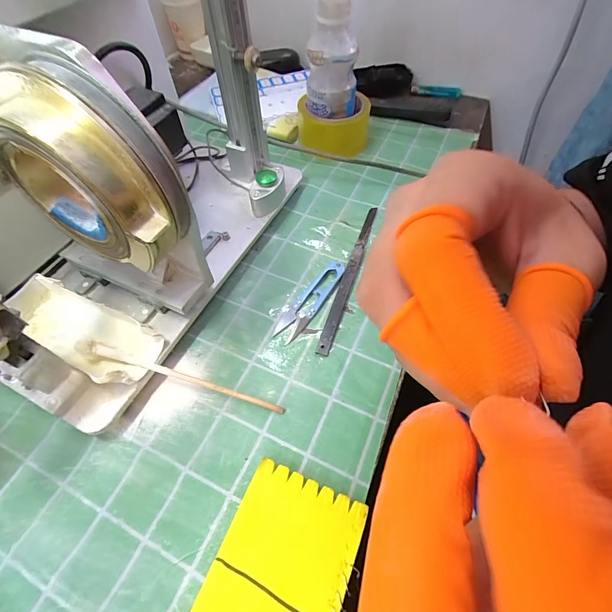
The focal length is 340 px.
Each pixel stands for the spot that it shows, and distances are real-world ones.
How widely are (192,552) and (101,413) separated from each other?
0.387 feet

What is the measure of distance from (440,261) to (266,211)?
0.303 meters

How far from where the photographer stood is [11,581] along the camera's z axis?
218 millimetres

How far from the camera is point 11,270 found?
1.003ft

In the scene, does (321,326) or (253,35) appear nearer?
(321,326)

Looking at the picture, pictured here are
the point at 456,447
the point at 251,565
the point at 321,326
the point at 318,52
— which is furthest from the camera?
the point at 318,52

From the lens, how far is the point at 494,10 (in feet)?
1.525

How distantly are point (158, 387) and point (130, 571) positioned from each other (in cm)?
12.4

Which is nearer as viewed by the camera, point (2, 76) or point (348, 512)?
point (2, 76)

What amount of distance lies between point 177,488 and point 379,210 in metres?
0.342

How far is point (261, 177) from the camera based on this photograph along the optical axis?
1.178ft

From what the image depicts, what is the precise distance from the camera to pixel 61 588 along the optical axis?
0.215m

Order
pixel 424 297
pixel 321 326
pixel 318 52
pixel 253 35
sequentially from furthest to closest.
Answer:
pixel 253 35, pixel 318 52, pixel 321 326, pixel 424 297

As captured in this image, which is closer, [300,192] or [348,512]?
[348,512]

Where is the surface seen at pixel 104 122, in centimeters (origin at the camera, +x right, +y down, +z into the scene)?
(-9.8, -9.0, 16.6)

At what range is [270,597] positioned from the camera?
0.203 metres

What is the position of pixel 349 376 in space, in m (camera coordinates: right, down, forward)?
(0.037, 0.060, 0.292)

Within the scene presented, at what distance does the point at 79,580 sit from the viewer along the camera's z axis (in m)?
0.218

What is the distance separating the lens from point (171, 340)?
0.291 m

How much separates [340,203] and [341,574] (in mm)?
357

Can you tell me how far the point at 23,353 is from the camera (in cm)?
23.4

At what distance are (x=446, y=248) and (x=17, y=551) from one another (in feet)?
1.057

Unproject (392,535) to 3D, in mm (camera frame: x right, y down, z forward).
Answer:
(16, 41, 61)
